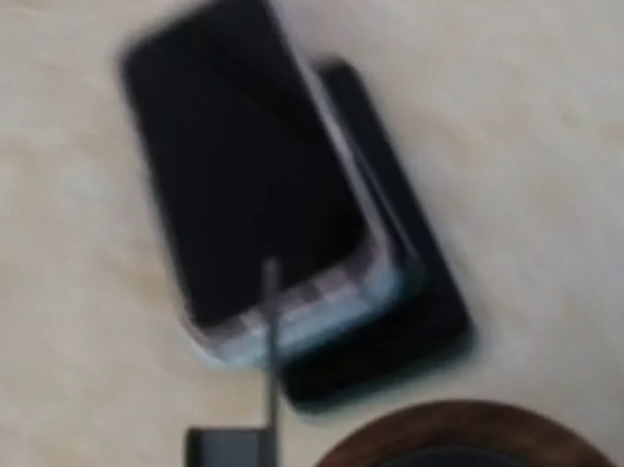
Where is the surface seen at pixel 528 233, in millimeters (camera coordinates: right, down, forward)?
(80, 0, 345)

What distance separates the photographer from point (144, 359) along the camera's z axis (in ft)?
1.148

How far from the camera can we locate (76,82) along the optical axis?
43.6 cm

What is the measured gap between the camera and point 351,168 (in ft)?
1.049

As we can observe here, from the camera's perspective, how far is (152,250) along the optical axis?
375mm

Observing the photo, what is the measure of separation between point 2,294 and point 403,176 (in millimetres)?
171

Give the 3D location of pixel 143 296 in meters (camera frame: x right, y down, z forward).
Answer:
(-0.066, 0.025, 0.365)

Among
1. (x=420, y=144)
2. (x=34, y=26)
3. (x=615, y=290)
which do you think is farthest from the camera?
(x=34, y=26)

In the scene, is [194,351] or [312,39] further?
[312,39]

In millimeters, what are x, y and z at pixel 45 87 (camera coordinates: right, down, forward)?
(-128, -70, 439)

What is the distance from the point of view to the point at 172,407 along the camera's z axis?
33.7 cm

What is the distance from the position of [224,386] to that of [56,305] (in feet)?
0.273

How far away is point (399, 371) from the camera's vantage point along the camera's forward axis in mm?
318

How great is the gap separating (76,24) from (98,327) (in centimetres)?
17.6

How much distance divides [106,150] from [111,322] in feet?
0.285

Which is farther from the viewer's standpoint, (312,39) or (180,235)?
(312,39)

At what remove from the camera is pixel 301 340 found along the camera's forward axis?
0.314 meters

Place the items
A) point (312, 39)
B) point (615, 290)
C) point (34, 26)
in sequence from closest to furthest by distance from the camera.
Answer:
point (615, 290)
point (312, 39)
point (34, 26)

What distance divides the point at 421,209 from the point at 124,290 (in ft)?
0.395

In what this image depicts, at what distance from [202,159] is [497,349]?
0.414ft

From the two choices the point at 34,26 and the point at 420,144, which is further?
the point at 34,26

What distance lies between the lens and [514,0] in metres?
0.406

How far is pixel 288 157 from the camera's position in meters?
0.330
